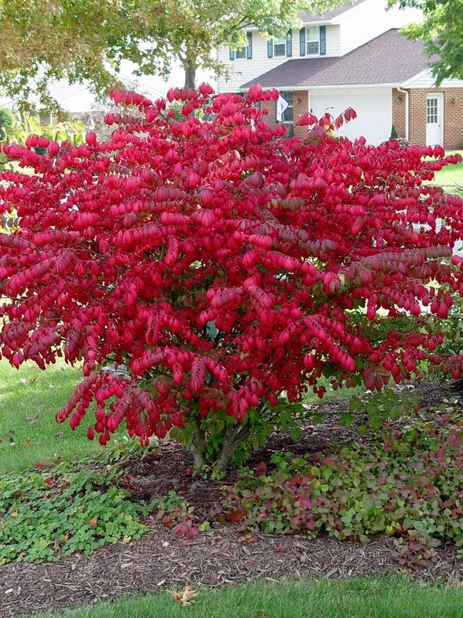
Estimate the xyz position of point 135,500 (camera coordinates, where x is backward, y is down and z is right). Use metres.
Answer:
(-4.85, 1.19, -0.60)

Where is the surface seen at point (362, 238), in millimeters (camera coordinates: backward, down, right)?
(-4399, -395, 736)

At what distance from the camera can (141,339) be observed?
4.21 metres

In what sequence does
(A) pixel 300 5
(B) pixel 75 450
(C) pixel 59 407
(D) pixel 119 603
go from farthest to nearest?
(A) pixel 300 5 → (C) pixel 59 407 → (B) pixel 75 450 → (D) pixel 119 603

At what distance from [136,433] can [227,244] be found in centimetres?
110

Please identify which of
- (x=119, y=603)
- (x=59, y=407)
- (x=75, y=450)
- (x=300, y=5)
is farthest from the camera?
(x=300, y=5)

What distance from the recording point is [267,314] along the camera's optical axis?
3.78m

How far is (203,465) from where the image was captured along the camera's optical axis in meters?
5.12

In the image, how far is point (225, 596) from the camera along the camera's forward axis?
365 cm

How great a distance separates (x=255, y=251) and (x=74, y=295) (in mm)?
1063

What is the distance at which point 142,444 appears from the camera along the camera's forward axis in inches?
175

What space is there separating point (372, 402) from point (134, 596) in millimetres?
2000

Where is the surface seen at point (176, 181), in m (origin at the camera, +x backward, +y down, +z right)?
(-4.05, -0.66, -0.28)

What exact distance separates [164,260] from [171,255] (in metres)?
0.32

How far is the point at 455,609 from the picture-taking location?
11.4 ft

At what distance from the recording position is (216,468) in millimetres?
5047

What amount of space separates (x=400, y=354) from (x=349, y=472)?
2.54ft

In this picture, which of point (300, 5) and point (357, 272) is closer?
point (357, 272)

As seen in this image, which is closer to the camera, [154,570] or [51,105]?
[154,570]

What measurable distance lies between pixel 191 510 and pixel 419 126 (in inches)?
1265

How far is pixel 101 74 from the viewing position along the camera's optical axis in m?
16.6

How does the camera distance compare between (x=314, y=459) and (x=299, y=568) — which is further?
(x=314, y=459)

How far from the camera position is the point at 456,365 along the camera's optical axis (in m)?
5.28
